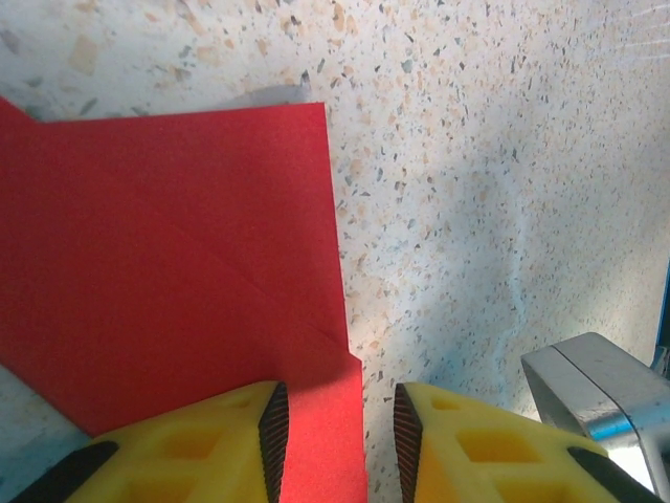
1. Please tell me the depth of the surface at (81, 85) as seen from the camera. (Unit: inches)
2.4 in
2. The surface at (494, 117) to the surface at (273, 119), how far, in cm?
9.6 cm
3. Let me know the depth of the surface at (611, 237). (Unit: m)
0.276 m
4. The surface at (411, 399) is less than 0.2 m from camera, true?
yes
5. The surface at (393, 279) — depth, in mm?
119 mm
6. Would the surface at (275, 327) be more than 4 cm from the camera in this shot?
yes
